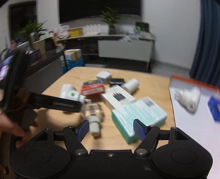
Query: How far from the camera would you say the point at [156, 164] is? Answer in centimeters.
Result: 3.9 cm
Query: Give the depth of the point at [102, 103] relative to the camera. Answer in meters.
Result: 0.258 m
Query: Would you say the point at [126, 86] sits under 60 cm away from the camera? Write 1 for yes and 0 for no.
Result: 1
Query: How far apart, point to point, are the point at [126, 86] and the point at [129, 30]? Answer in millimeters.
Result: 1385 mm
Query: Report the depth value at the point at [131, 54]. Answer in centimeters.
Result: 107.6 cm
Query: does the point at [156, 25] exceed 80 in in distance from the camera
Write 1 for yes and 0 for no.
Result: 0
